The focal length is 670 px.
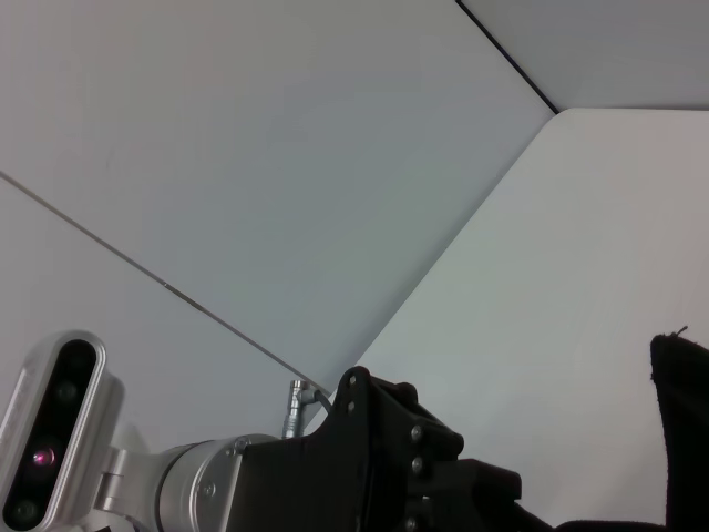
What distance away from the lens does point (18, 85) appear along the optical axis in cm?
57.0

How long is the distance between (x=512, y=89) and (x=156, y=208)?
39.8 cm

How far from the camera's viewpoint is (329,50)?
2.152 feet

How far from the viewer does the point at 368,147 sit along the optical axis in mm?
697

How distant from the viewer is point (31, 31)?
0.562m

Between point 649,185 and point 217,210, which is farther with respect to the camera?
point 217,210

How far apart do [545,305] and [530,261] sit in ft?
0.218

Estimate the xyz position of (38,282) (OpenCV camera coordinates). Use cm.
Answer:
(-29.5, 1.3, 61.7)

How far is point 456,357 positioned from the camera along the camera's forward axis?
24.23 inches

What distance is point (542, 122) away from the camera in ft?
2.502

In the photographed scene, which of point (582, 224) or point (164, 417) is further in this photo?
point (164, 417)

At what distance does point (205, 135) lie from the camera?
0.634 m

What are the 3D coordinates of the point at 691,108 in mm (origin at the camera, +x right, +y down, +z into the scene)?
(284, -138, 585)

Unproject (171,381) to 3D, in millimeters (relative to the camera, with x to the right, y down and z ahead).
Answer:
(-195, 116, 687)

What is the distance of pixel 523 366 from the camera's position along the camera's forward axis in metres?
0.543

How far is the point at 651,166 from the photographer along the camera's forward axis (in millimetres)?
574

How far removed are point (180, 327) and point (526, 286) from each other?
340mm

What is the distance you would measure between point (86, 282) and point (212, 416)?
19.3cm

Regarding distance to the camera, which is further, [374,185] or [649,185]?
[374,185]

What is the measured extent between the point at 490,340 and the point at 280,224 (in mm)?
242

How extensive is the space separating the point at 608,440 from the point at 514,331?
0.150 metres
